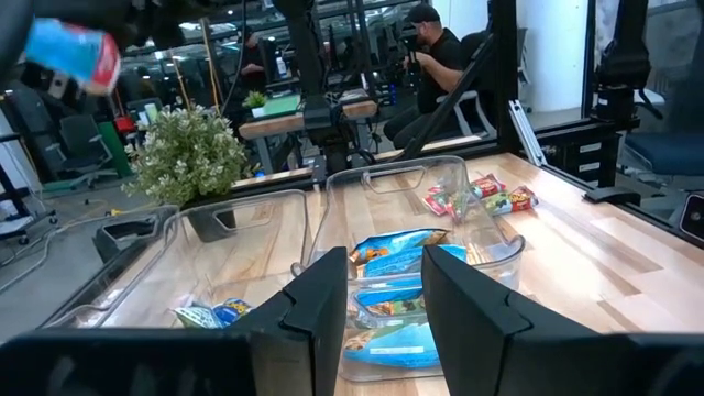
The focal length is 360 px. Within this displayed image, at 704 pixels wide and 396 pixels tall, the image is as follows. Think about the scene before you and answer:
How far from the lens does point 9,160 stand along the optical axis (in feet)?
10.693

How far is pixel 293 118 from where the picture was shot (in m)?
1.996

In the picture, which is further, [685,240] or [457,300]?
[685,240]

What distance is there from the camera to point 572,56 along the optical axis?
328.5cm

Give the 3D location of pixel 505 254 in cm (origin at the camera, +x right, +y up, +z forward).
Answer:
(12.8, -4.5, 30.1)

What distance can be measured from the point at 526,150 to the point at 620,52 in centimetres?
27.1

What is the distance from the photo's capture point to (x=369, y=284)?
35.8 centimetres

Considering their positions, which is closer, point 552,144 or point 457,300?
point 457,300

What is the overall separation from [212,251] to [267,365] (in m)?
0.574

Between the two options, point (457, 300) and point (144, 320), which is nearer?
point (457, 300)

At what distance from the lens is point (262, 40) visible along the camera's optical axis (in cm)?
309.1

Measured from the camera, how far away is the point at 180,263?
1.445ft

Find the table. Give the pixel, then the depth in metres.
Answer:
(594, 264), 0.370 metres

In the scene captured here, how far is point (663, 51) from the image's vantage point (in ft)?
5.547

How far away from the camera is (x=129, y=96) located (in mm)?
3460

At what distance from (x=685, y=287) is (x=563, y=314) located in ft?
0.378

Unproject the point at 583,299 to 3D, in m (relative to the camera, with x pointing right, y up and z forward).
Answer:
(0.212, -0.091, 0.327)

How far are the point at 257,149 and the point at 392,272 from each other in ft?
6.362
